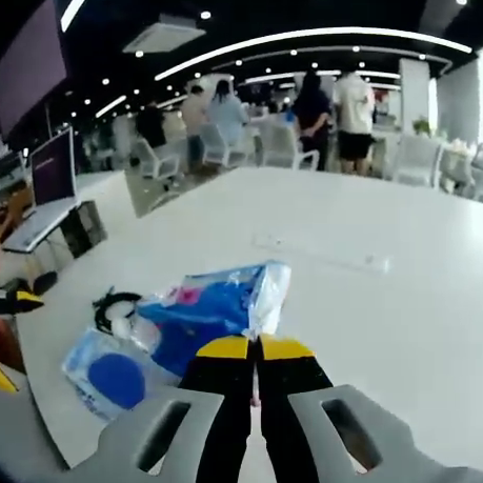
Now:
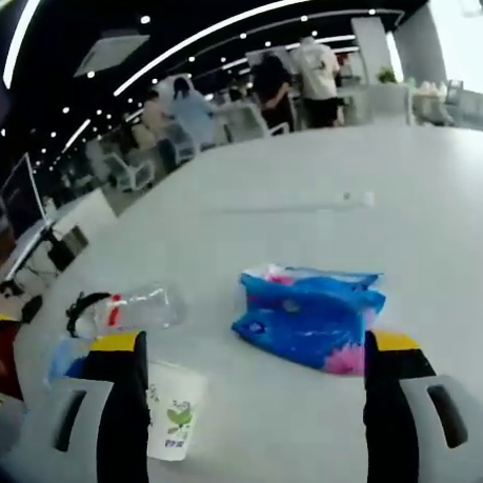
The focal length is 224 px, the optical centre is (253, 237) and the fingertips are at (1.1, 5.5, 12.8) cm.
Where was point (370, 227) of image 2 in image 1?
[379, 293]
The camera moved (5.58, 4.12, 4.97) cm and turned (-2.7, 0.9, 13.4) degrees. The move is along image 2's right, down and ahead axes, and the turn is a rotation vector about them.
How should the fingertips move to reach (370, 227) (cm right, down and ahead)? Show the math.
Match in image 1: (379, 293)
Lens distortion: too large to triangulate
Depth ~ 27.2 cm
Right of the camera ~ 15.8 cm
Down from the camera ~ -1.2 cm
Offset = (right, down, depth) - fingertips = (15.8, -1.2, 27.2) - (1.1, 5.5, 12.8) = (14.7, -6.7, 14.4) cm
Between the fingers? no
